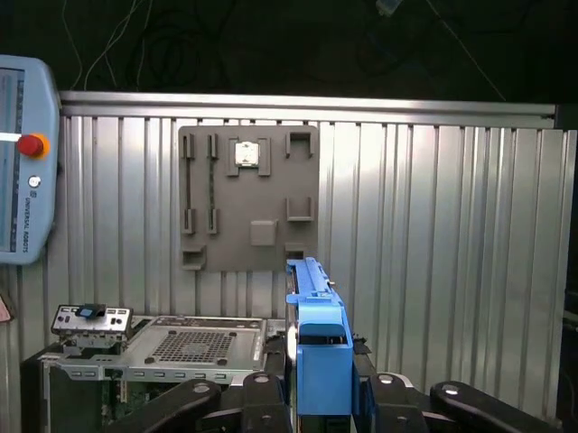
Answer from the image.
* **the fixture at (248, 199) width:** 20.4 cm
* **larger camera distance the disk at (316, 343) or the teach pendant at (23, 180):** the teach pendant
